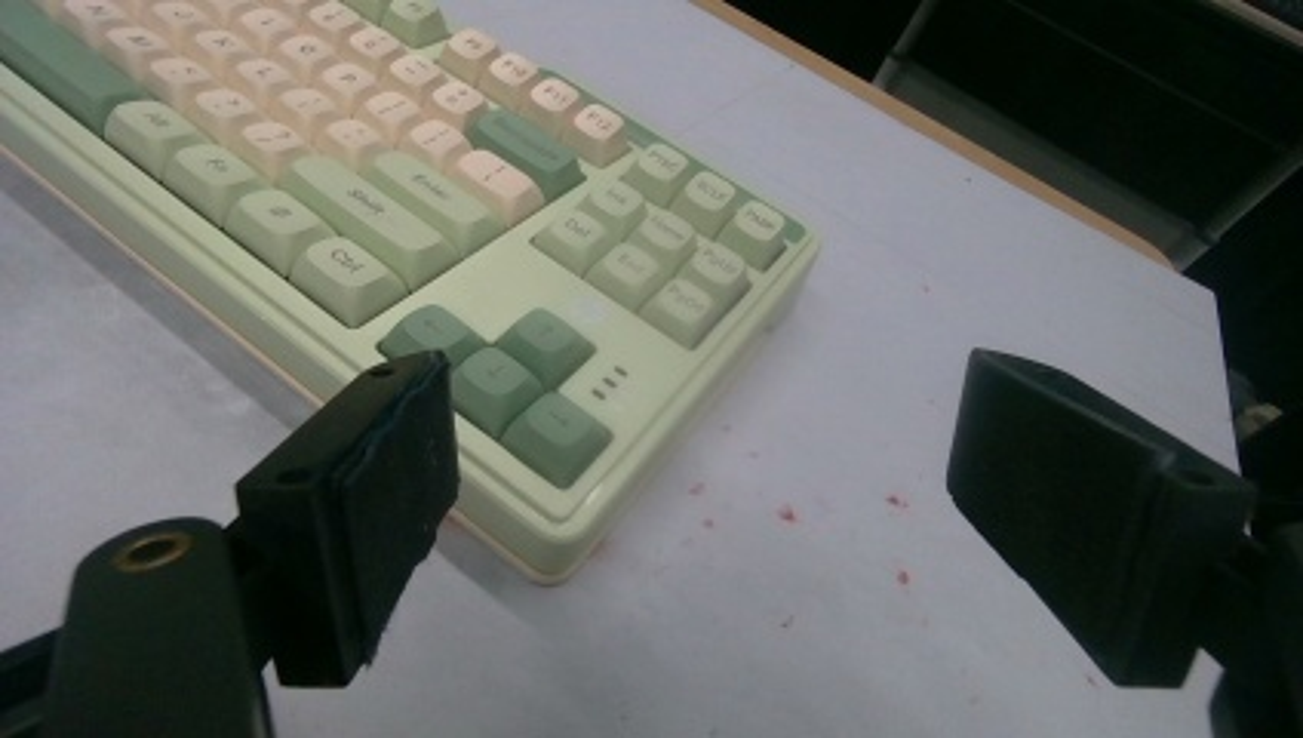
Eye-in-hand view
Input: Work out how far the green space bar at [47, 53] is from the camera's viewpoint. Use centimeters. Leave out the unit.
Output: 18.1
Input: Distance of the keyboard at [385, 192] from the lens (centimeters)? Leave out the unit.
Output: 18.8
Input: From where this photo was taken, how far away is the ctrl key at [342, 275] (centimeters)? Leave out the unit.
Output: 16.0
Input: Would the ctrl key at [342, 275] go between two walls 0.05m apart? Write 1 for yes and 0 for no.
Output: 1
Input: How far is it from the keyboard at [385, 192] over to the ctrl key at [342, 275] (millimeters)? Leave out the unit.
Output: 39
